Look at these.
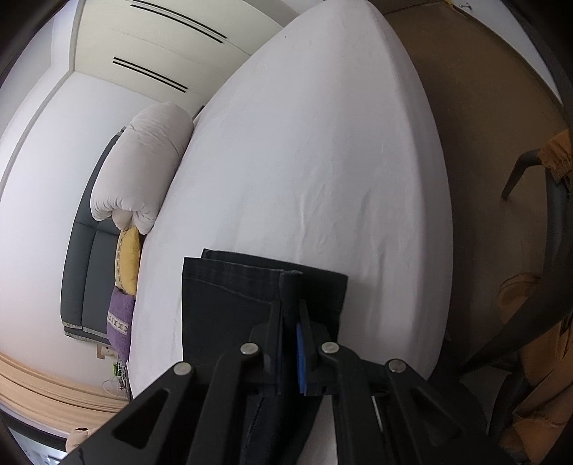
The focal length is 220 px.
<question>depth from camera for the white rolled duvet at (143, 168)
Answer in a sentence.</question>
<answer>From the lens, the white rolled duvet at (143, 168) is about 763 millimetres away.</answer>
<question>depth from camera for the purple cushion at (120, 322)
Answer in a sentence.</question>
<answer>The distance between the lens and the purple cushion at (120, 322) is 968 millimetres.</answer>
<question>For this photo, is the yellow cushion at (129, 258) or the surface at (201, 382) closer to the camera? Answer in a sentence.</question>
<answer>Comparing the yellow cushion at (129, 258) and the surface at (201, 382), the smaller distance from the camera belongs to the surface at (201, 382).</answer>
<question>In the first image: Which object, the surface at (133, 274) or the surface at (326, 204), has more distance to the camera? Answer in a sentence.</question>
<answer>Of the pair the surface at (133, 274) and the surface at (326, 204), the one farther out is the surface at (133, 274).</answer>
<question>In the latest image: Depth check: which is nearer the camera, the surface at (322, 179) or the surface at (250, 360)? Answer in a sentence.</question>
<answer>Between the surface at (322, 179) and the surface at (250, 360), the one more in the foreground is the surface at (250, 360).</answer>
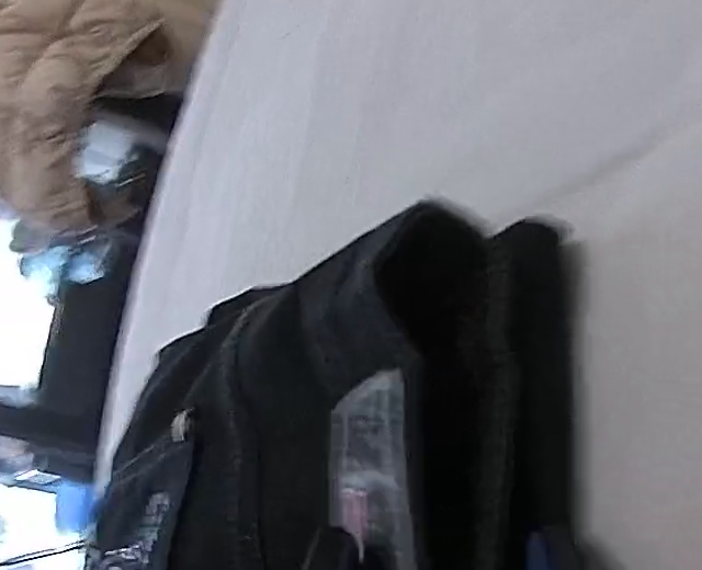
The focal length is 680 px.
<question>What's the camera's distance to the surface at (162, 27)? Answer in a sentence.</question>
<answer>The surface at (162, 27) appears at a camera distance of 1532 millimetres.</answer>
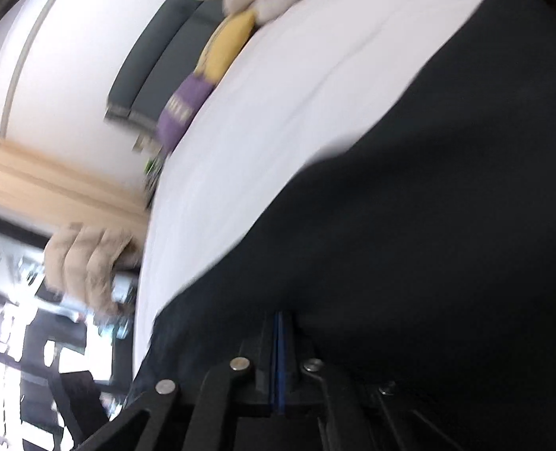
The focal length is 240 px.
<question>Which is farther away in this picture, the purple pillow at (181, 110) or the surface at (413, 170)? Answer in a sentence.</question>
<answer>Comparing how far the purple pillow at (181, 110) and the surface at (413, 170) are from the camera, the farther is the purple pillow at (181, 110).</answer>
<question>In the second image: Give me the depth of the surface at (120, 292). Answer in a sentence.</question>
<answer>The depth at the surface at (120, 292) is 1851 millimetres.</answer>
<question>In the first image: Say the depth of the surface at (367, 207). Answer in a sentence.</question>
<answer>The surface at (367, 207) is at a depth of 140 millimetres.</answer>
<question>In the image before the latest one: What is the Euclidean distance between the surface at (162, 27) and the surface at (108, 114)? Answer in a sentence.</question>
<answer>The surface at (108, 114) lies at a distance from the surface at (162, 27) of about 251 millimetres.</answer>
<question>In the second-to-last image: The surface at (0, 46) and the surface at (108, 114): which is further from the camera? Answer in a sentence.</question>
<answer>Between the surface at (108, 114) and the surface at (0, 46), the one that lies farther from the camera is the surface at (108, 114).</answer>
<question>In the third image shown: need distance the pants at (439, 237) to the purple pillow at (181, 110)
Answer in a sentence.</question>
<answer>Measured point to point, the pants at (439, 237) and the purple pillow at (181, 110) are 1236 millimetres apart.</answer>
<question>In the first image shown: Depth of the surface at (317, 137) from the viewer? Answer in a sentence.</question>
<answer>The camera is separated from the surface at (317, 137) by 202 millimetres.</answer>
